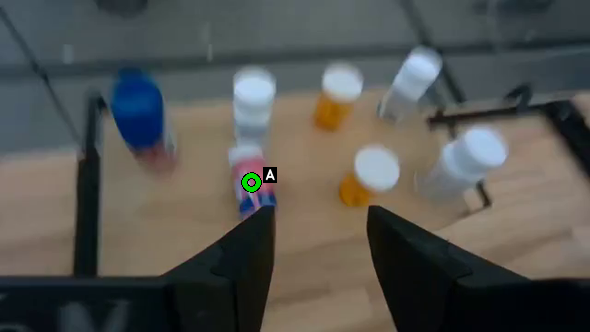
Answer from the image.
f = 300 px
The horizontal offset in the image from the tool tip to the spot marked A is 5.6 centimetres to the left.
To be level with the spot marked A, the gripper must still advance 17.4 centimetres.
